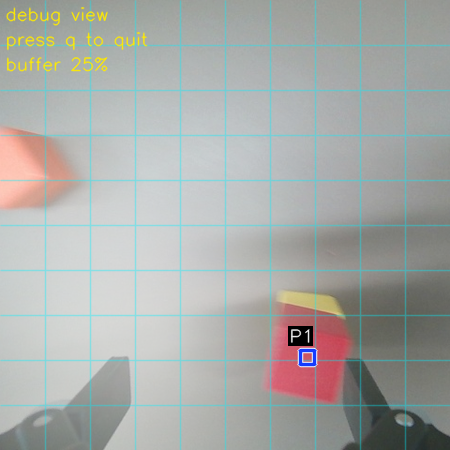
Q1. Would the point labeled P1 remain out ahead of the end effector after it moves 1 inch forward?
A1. Yep

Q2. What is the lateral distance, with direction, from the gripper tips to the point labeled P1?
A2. 1.6 inches to the right

